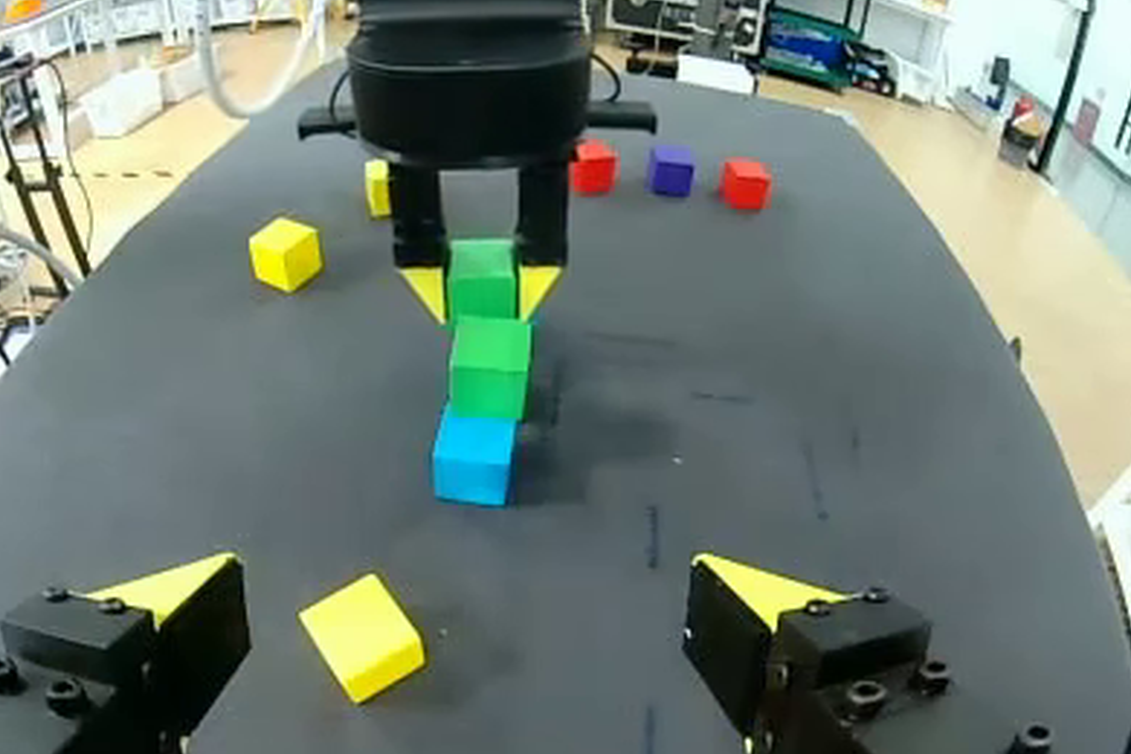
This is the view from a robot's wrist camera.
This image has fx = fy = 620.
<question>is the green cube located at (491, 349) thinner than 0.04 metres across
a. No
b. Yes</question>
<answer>b</answer>
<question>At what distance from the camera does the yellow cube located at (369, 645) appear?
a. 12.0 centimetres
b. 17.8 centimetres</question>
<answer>b</answer>
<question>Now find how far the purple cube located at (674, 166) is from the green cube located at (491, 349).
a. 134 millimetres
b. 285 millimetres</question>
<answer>b</answer>
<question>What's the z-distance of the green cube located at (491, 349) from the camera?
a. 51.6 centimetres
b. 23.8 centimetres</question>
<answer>b</answer>
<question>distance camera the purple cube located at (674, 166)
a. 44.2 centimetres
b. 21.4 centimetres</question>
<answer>a</answer>
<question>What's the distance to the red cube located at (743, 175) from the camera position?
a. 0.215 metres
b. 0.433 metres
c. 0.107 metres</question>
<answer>b</answer>
